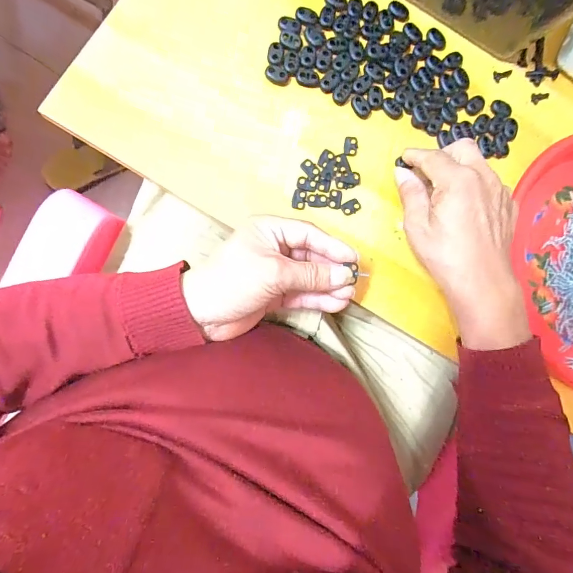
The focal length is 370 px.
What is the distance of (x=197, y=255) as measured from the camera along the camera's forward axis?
1.174 feet

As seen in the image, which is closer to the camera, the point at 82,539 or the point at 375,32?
the point at 82,539

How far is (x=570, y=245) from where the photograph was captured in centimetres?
36.6

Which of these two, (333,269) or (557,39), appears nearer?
(333,269)

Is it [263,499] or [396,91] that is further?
[396,91]

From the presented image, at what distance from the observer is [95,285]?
0.266m

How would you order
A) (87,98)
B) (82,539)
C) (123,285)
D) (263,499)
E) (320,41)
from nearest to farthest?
(82,539) < (263,499) < (123,285) < (87,98) < (320,41)

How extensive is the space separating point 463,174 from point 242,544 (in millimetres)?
280

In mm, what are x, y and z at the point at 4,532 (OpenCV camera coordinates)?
(-112, 97, 148)

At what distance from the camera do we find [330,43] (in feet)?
1.145

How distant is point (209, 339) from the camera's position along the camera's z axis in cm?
28.1

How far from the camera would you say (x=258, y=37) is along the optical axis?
342 millimetres

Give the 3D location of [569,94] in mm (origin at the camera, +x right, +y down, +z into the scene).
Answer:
(293, -198, 387)

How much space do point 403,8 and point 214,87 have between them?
20.1 cm

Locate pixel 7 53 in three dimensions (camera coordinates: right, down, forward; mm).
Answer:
(-512, -426, 685)

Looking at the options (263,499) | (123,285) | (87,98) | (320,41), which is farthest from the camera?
(320,41)

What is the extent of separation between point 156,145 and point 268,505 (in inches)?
11.72

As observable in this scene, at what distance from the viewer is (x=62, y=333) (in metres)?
0.249

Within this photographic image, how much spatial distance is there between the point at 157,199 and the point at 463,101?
0.310 meters

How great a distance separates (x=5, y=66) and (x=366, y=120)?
736 millimetres

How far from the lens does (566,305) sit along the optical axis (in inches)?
14.19

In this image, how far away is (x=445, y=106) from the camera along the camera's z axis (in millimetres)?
364

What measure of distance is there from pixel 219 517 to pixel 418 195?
0.274 metres
